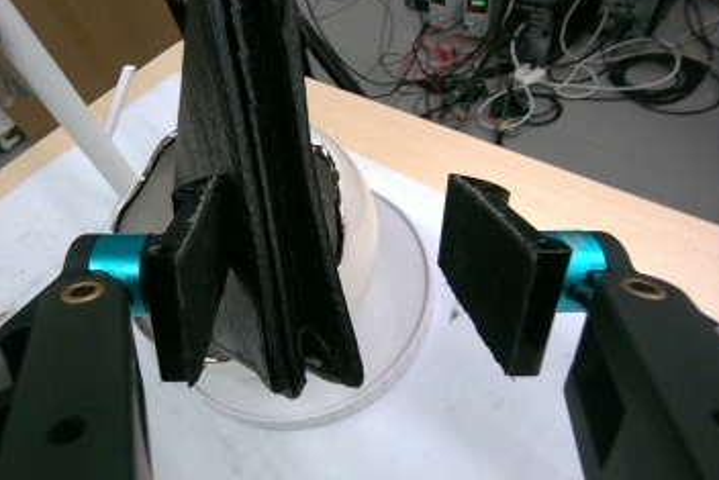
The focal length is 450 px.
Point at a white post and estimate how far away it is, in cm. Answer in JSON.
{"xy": [25, 52], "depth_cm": 23.7}
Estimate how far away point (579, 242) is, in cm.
8.5
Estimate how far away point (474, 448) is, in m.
0.210
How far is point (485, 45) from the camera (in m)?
1.364
